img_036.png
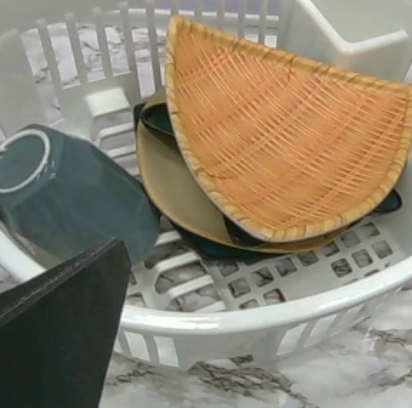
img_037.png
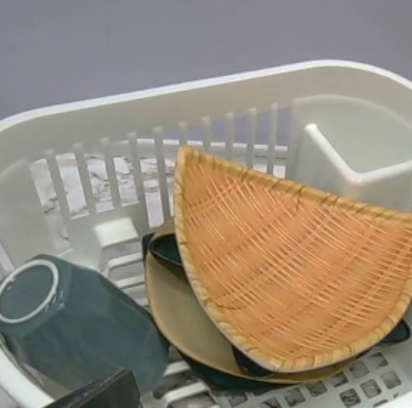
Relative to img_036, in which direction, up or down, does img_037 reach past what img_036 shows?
up
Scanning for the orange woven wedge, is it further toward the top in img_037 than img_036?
no
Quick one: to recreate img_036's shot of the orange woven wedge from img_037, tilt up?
no
